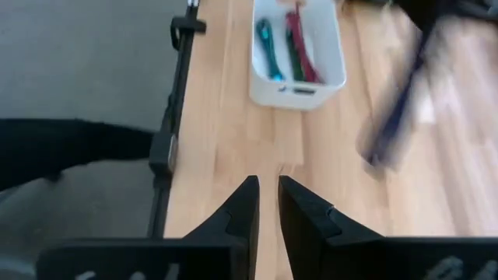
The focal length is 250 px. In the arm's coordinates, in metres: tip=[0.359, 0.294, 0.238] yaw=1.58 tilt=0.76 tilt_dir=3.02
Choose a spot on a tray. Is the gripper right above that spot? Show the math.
Tray: at (327, 74)
Going straight down, the gripper lands at: (231, 226)
Error right in the image ~ 0.150 m
Error up in the image ~ 0.243 m
Image right, in the arm's axes = (cos(yaw), sin(yaw)) = (cos(1.58), sin(1.58)) = (-0.009, 1.000)
Image up, in the arm's axes = (-sin(yaw), cos(yaw)) = (-1.000, -0.009)
Move = error right * image right + error up * image up = 0.150 * (-0.009, 1.000) + 0.243 * (-1.000, -0.009) = (-0.244, 0.148) m
Goal = tip + move = (0.359, 0.294) + (-0.244, 0.148) = (0.115, 0.442) m
Distance to move = sqrt((-0.244)**2 + 0.148**2) = 0.285 m
Lined up (within 0.02 m)? 0.285 >= 0.02, so no
